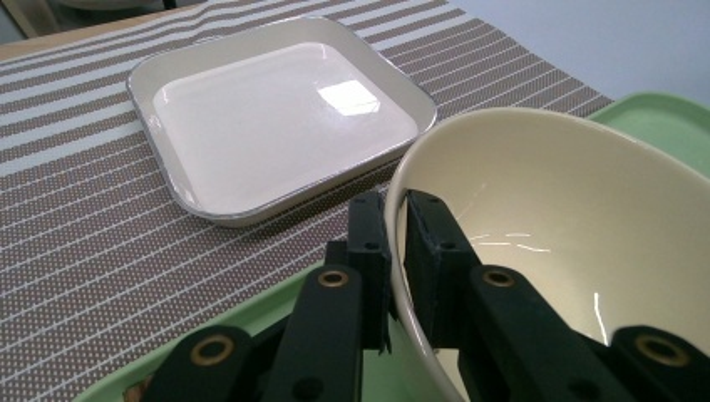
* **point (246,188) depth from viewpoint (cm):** 18.9
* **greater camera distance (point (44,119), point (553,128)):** point (44,119)
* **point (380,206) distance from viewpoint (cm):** 9.8
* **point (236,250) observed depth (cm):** 16.9
